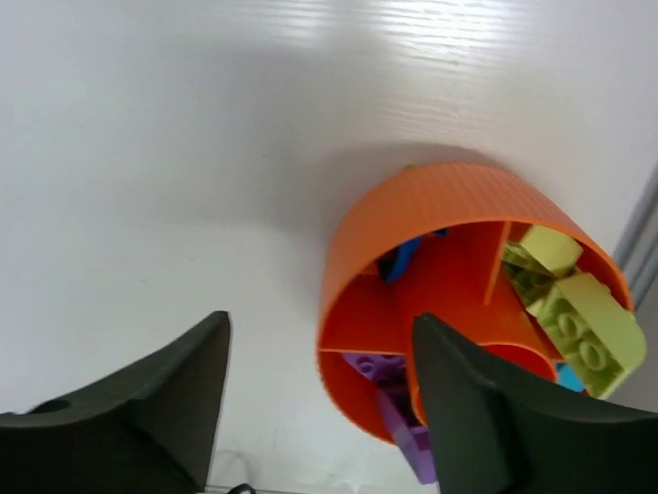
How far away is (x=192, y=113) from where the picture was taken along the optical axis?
252 millimetres

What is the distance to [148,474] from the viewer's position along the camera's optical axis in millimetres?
79

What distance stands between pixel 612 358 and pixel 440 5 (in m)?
0.183

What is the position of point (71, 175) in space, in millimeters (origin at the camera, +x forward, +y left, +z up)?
(271, 158, 44)

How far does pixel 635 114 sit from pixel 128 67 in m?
0.280

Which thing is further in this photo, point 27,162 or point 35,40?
point 27,162

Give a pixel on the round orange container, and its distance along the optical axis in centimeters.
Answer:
(410, 234), 18.0 centimeters

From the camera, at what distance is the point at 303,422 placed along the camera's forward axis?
0.377 m

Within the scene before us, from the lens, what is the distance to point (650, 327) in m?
0.345

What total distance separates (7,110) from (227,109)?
12.7cm

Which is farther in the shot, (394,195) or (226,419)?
(226,419)

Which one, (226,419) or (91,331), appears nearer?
(91,331)

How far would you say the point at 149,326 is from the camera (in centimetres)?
32.9

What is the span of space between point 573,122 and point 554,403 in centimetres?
22.4

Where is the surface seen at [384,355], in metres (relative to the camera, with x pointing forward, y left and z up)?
(0.245, -0.031, -0.060)

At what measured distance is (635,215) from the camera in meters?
0.279

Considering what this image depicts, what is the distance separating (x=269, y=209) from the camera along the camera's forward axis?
0.280 m

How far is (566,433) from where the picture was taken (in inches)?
2.17
